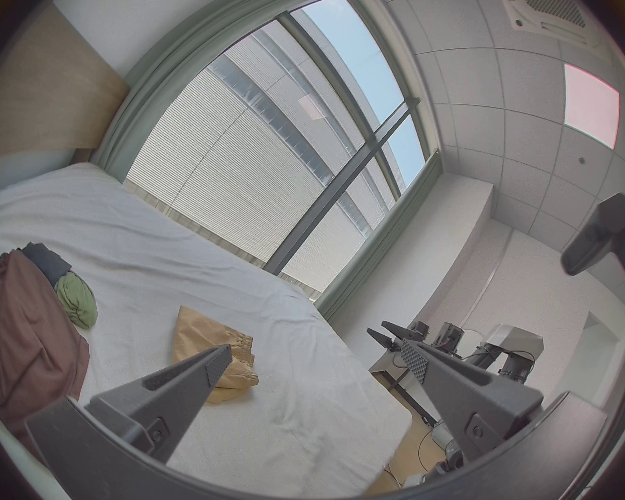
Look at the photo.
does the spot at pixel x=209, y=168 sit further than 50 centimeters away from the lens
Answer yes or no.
yes
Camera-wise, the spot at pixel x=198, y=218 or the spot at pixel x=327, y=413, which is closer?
the spot at pixel x=327, y=413
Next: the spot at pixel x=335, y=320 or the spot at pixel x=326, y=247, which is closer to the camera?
the spot at pixel x=326, y=247
